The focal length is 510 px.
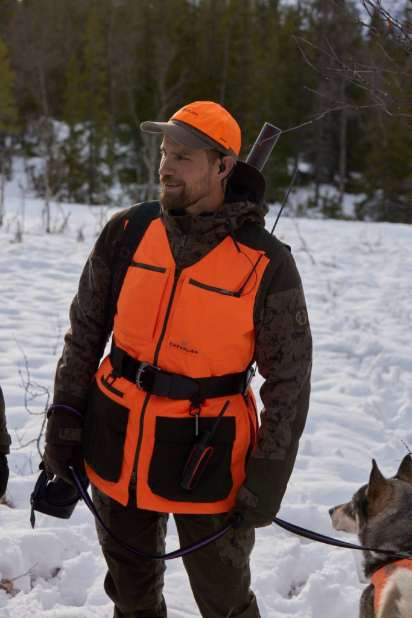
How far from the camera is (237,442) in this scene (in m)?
1.92

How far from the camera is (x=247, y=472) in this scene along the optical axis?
187 cm

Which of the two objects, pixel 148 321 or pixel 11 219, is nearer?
pixel 148 321

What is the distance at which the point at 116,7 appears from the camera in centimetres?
3066

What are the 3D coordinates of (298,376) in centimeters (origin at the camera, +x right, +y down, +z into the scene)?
(34, 25, 189)

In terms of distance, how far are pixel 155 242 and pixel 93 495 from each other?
1092 millimetres

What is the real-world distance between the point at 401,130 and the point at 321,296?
1868 cm

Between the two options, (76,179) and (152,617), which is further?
(76,179)

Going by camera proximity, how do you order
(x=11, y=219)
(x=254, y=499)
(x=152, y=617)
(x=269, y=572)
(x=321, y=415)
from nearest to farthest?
(x=254, y=499) → (x=152, y=617) → (x=269, y=572) → (x=321, y=415) → (x=11, y=219)

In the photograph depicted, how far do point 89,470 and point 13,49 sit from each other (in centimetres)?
3429

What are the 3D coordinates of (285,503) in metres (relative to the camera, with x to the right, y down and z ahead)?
(0.52, 1.26, 3.30)

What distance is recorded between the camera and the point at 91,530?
113 inches

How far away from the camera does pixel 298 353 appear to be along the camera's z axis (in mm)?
1899

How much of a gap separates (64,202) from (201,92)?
1186cm

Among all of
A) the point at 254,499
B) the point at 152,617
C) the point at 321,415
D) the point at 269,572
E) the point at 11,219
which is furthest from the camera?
the point at 11,219

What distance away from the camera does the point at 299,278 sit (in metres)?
2.00

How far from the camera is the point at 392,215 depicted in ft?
79.8

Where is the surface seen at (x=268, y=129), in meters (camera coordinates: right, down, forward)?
(0.28, -0.82, 2.33)

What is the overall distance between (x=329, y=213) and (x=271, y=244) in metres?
22.5

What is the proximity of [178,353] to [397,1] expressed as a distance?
2.12 metres

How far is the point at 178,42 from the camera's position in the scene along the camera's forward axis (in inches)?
1147

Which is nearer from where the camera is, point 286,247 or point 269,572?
point 286,247

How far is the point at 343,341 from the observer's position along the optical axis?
19.6 ft
